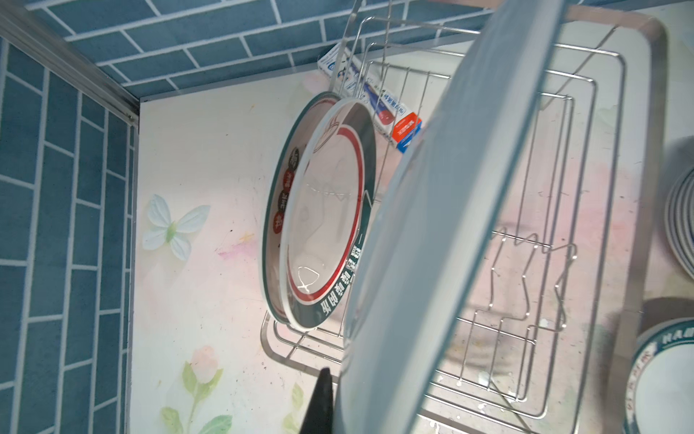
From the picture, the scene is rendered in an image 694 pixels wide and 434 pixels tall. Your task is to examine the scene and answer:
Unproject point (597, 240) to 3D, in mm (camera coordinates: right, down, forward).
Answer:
(338, 3, 316)

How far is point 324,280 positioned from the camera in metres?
0.255

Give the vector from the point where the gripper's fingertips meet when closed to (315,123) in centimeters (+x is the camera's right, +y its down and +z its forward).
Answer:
(-1.5, -12.5, 7.6)

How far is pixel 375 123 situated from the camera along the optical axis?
0.358 metres

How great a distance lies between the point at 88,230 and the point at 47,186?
0.229 feet

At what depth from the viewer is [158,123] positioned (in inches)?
16.23

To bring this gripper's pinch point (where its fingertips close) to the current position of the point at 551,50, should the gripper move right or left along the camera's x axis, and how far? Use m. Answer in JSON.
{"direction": "right", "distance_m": 0.048}

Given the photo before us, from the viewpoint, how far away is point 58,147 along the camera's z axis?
1.125 ft

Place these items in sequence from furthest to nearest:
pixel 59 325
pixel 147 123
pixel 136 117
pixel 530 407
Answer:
pixel 136 117 > pixel 147 123 > pixel 59 325 > pixel 530 407

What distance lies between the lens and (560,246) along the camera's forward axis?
317 mm

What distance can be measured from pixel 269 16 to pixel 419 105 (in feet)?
0.804

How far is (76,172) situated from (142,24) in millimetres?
221

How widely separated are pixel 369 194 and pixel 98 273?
42.7 cm

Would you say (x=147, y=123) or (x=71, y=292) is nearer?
(x=71, y=292)

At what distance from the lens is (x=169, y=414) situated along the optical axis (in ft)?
1.106

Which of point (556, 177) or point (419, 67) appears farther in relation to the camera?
point (419, 67)

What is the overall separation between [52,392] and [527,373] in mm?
591

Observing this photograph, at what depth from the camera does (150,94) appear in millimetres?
447

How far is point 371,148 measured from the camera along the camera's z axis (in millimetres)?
265

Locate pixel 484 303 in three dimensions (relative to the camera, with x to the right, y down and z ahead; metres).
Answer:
(0.191, 0.081, 0.317)

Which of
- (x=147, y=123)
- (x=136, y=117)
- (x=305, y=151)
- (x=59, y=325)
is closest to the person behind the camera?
(x=305, y=151)

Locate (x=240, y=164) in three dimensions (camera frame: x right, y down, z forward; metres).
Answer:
(-0.154, -0.107, 0.385)

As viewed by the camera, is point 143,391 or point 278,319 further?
point 143,391

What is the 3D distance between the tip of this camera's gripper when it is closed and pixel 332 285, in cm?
17.9

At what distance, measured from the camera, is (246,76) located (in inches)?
16.52

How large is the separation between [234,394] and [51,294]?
0.876 feet

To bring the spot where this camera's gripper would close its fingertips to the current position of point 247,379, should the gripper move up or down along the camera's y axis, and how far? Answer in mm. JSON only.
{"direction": "down", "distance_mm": 130}
